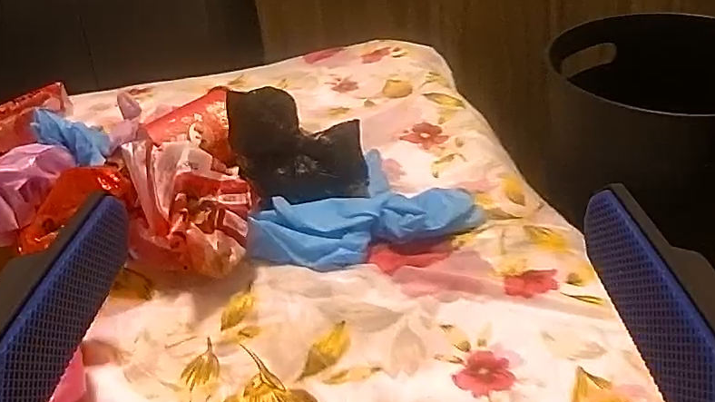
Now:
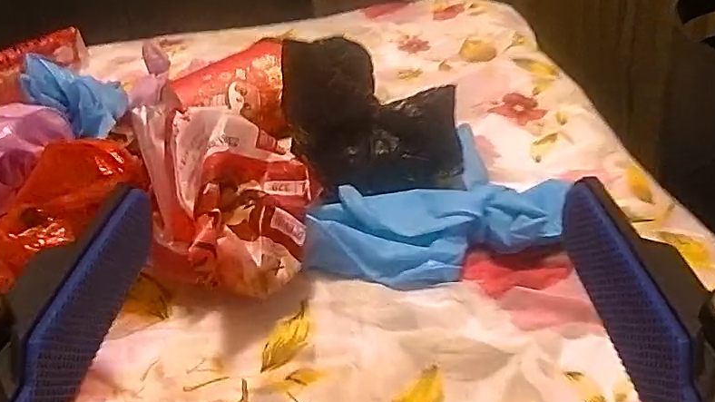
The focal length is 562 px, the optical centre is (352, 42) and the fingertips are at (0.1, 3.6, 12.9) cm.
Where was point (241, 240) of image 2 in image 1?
[203, 233]
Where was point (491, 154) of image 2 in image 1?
[397, 172]
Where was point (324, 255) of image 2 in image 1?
[263, 247]
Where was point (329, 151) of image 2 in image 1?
[264, 172]
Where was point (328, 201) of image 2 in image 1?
[264, 208]
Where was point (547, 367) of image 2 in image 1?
[427, 322]
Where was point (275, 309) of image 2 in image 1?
[230, 287]
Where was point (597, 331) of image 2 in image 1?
[467, 298]
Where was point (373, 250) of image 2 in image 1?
[298, 242]
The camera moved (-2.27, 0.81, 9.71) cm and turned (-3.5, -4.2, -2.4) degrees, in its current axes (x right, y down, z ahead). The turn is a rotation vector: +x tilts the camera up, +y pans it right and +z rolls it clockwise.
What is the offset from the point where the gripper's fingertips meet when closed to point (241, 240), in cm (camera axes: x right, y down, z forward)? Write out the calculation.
Match in image 1: (203, 233)
Lens distortion: too large to triangulate
Estimated depth ≈ 20.6 cm
Right of the camera ≈ -4.3 cm
Down from the camera ≈ 7.7 cm
From the fingertips = (right, down, depth) − fingertips = (-4.3, 7.7, 20.6) − (0.1, 3.6, 12.9) = (-4.4, 4.1, 7.7) cm
Is that point where the fingertips would close? no
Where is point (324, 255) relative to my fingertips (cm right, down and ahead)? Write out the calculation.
Match in image 1: (263, 247)
Lens distortion: too large to triangulate
Estimated depth ≈ 24.1 cm
Right of the camera ≈ -1.3 cm
Down from the camera ≈ 9.6 cm
From the fingertips = (right, down, depth) − fingertips = (-1.3, 9.6, 24.1) − (0.1, 3.6, 12.9) = (-1.4, 6.0, 11.2) cm
Is that point where the fingertips would close? no
